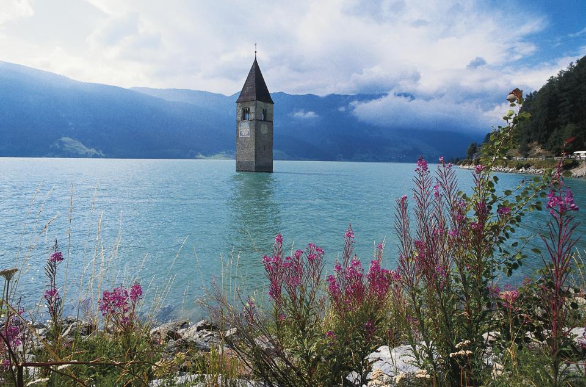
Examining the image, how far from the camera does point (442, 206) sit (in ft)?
9.17

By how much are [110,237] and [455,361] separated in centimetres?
1542

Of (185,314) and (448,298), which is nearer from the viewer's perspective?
(448,298)

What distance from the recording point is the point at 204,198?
98.5 feet

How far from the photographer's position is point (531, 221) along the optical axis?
1675 centimetres

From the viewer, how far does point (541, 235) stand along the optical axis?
1774mm

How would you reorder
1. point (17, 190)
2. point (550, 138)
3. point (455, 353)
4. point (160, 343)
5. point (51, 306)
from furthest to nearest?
point (550, 138)
point (17, 190)
point (160, 343)
point (51, 306)
point (455, 353)

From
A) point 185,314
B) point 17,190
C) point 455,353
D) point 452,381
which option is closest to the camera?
point 455,353

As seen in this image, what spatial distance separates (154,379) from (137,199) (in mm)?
27155

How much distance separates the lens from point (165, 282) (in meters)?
9.38

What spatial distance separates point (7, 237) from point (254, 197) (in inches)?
740

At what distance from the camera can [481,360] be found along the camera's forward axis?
2582 millimetres

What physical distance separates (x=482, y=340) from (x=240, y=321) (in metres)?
2.01

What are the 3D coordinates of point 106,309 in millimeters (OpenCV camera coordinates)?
(-1726, 1071, 3084)

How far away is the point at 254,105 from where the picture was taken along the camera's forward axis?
60.2 meters

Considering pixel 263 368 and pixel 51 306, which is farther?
pixel 51 306

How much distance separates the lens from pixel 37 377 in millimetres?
2613

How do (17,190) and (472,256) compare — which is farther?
(17,190)

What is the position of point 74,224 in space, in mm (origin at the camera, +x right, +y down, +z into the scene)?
(-11209, 1579, 17062)

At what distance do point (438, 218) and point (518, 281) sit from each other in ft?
28.0

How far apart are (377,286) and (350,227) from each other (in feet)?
2.09

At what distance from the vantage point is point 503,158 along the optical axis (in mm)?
3580

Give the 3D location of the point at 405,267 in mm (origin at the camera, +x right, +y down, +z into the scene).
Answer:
(898, 591, 2656)
